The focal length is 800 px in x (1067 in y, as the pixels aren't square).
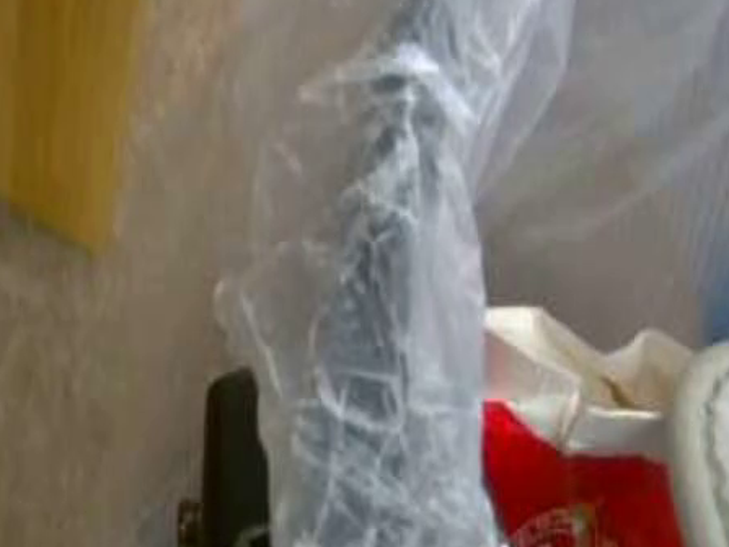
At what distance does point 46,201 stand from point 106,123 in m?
0.098

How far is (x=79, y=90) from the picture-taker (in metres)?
0.549

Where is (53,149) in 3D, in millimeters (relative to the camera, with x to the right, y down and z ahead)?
(-237, -72, 583)

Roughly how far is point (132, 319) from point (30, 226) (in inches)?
4.13

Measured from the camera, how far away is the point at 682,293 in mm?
223

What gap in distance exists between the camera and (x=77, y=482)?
542 millimetres

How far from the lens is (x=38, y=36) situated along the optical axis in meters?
0.526

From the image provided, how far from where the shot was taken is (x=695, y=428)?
17.6 cm

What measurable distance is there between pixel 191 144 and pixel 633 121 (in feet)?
1.919

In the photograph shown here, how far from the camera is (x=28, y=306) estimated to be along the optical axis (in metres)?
0.593

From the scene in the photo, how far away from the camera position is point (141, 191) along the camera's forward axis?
2.272 ft

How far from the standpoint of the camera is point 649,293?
22.5 centimetres

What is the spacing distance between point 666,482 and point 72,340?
0.511 meters

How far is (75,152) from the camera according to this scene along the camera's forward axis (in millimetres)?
582

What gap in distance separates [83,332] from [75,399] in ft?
0.156

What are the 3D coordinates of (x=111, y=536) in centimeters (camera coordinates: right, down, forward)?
(-17.9, 13.8, 53.4)

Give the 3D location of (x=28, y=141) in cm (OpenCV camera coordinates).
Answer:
(-25.7, -7.7, 58.3)
